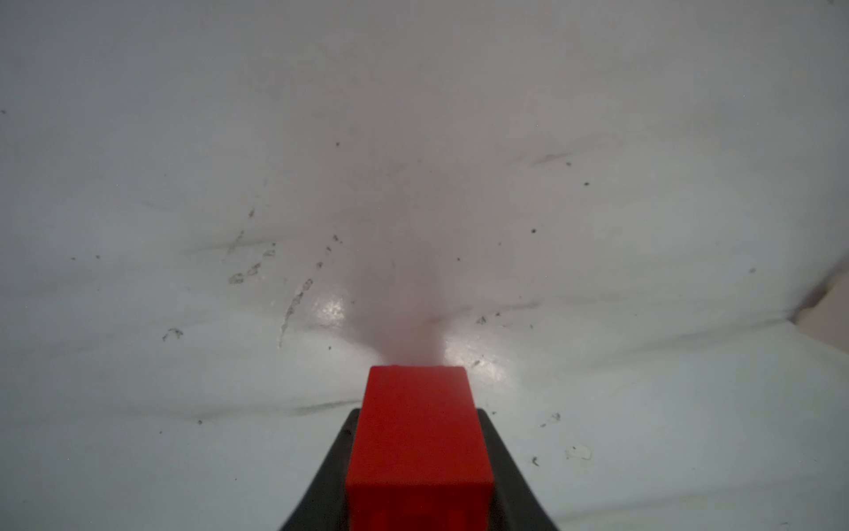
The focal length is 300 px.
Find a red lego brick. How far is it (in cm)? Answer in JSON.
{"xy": [420, 482], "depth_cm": 6.5}
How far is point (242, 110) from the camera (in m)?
0.093
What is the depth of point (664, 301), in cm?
11.8
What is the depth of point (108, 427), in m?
0.124
